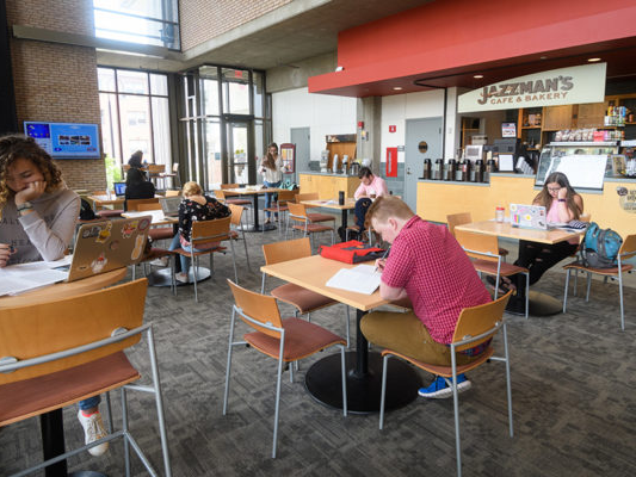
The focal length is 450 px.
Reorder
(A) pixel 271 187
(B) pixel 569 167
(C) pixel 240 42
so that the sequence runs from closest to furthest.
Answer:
(B) pixel 569 167 → (A) pixel 271 187 → (C) pixel 240 42

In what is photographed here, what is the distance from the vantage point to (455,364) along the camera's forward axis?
2.08 metres

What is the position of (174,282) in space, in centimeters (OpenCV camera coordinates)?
(-155, 47, 499)

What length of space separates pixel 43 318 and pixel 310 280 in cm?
137

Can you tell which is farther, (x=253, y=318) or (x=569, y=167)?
(x=569, y=167)

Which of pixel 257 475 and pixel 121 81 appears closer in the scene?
pixel 257 475

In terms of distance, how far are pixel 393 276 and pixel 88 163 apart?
11.0 metres

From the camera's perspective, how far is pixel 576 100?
6.38m

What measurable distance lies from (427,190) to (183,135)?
380 inches

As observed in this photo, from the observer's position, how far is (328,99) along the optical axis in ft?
40.8

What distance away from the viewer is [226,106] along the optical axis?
1415cm

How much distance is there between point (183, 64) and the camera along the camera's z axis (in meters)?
13.9

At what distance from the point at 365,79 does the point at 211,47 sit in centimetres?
528

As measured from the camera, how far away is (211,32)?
1189 cm

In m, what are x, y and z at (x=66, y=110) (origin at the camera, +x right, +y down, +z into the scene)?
(-5.79, -2.96, 10.70)

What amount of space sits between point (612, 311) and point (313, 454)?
136 inches

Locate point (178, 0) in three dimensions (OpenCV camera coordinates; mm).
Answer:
(-3968, -6792, 13114)

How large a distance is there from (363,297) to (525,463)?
115 centimetres

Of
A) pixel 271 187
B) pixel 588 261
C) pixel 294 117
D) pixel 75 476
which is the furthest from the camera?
pixel 294 117

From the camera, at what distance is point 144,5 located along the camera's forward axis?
42.0 feet

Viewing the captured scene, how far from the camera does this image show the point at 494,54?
6.37 metres

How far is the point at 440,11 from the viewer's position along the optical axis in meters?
8.00
